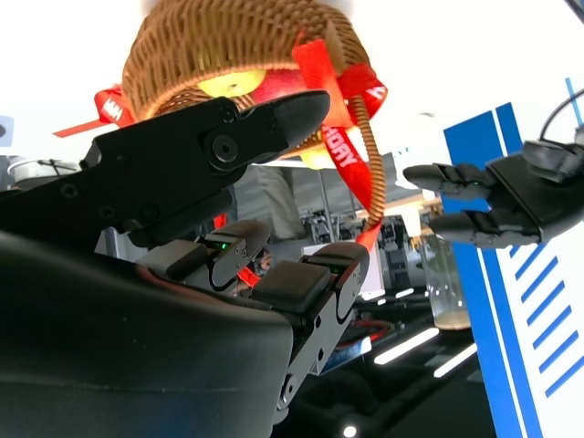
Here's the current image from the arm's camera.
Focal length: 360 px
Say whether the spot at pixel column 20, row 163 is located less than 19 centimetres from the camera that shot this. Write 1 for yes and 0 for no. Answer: 0
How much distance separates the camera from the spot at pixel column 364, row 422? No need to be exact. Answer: 356 centimetres
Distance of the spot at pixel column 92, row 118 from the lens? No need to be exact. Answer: 40 centimetres
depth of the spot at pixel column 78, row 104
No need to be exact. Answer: 37 centimetres
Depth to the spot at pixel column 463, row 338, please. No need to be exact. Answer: 441 centimetres
